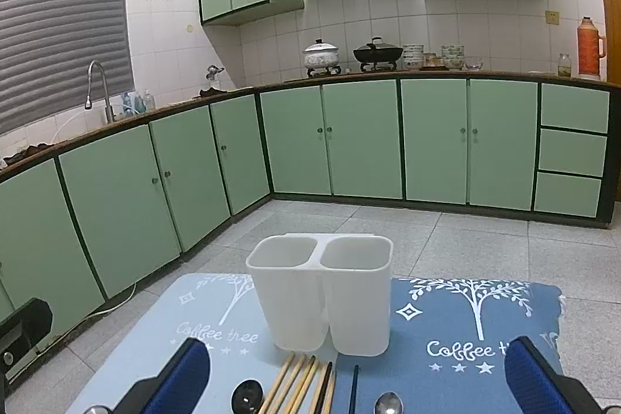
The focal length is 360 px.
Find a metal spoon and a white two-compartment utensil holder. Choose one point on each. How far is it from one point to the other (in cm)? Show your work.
Metal spoon: pixel (387, 410), depth ~ 32.6 cm
White two-compartment utensil holder: pixel (316, 283), depth ~ 36.2 cm
Gap across the image ~ 14.3 cm
Depth gap = 36.2 - 32.6 = 3.6 cm
Straight-line distance = sqrt(gap across the image**2 + depth gap**2) = sqrt(14.3**2 + 3.6**2) = 14.7 cm
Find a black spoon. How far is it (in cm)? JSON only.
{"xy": [247, 394], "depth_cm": 34.2}
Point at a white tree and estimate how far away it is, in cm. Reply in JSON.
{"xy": [475, 291], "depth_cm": 48.9}
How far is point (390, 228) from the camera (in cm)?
187.0
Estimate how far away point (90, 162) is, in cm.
117.3
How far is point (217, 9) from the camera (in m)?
2.02
